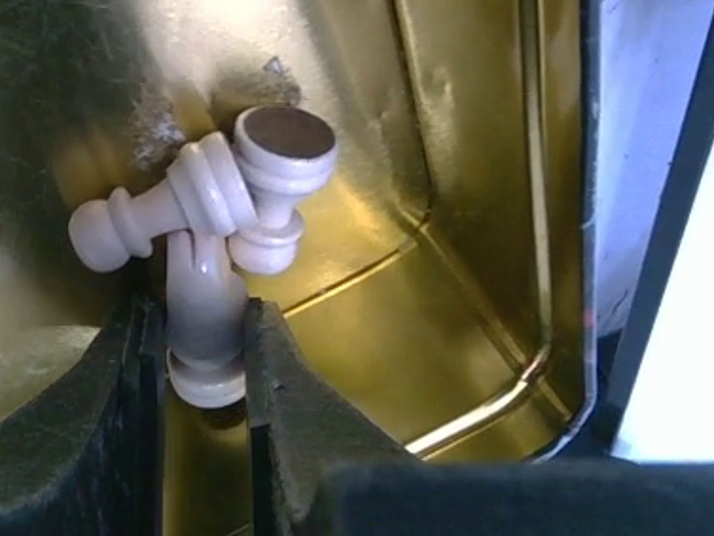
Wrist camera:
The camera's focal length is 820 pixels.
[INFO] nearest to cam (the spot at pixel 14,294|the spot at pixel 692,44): the spot at pixel 14,294
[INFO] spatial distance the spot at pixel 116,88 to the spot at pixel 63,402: 0.049 meters
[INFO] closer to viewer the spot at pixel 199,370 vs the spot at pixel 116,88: the spot at pixel 116,88
